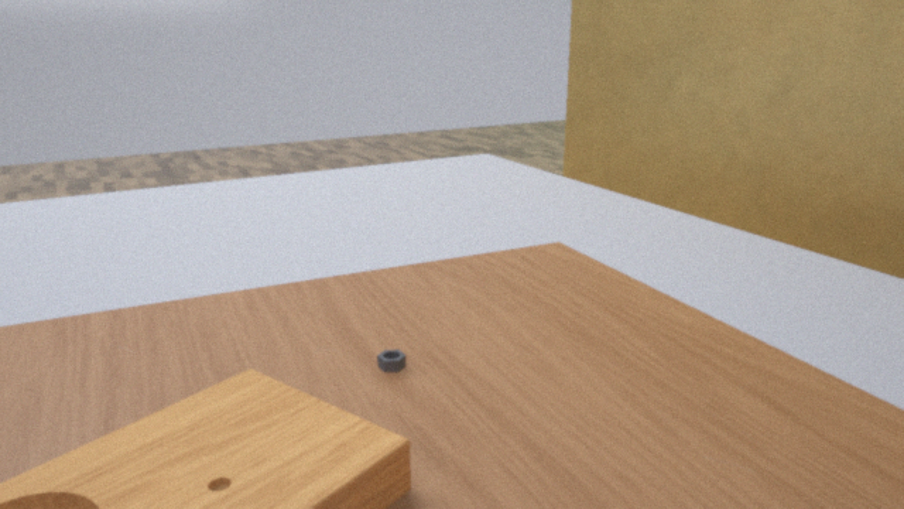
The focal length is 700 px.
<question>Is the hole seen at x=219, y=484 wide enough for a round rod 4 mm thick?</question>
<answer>Yes.</answer>
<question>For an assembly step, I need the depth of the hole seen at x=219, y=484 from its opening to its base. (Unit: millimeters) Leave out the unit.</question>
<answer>3</answer>
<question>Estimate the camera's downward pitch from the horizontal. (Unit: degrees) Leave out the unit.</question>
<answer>18</answer>
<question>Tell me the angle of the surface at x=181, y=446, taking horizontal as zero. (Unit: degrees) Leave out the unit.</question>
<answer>0</answer>
